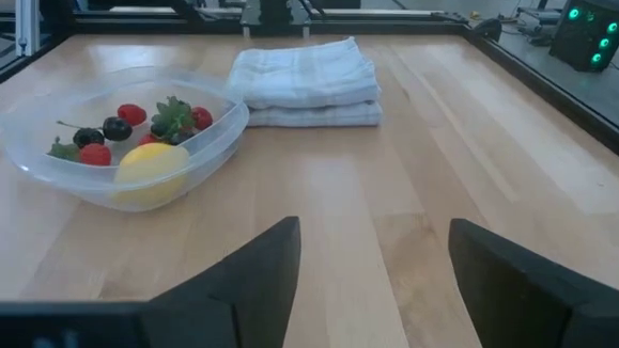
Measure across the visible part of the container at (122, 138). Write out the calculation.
Actual size ≈ 17.5 cm
Edges: (31, 176), (240, 102)
Apparent size = √((240 − 31)² + (176 − 102)²) = 222 px
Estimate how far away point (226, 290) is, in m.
0.066
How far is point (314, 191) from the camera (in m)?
0.303
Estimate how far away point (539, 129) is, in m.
0.402
